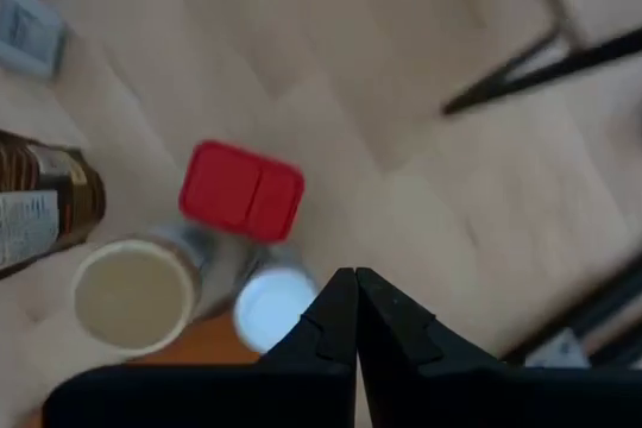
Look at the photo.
[request] If the brown packet seen at (21, 190) were knocked directly away from the white-lidded jar seen at (277, 295), would it slide toward the right or left edge of the picture?
[reply] left
[request] Viewing this image upside down (turned, not mirrored), which side of the brown packet seen at (21, 190) is the white-lidded jar seen at (277, 295) on, left or right?
[reply] left
